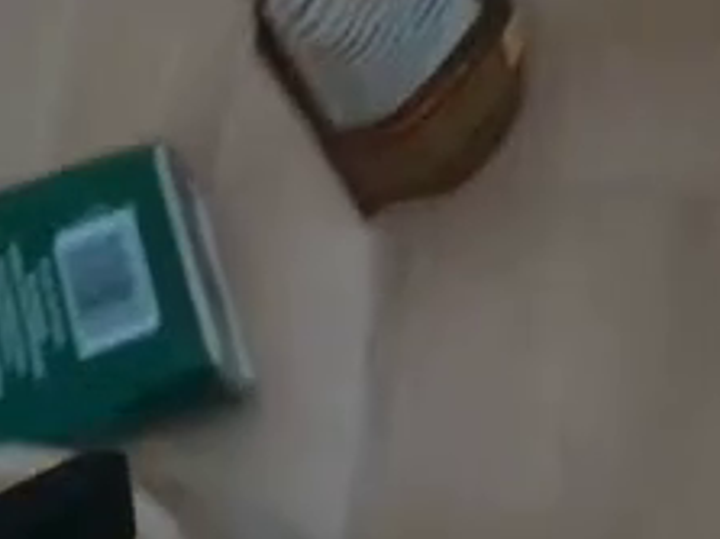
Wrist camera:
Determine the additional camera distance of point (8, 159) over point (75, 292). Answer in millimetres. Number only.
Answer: 44
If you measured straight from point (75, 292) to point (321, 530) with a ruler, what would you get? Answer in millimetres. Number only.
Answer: 77
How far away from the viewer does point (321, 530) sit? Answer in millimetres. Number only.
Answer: 239
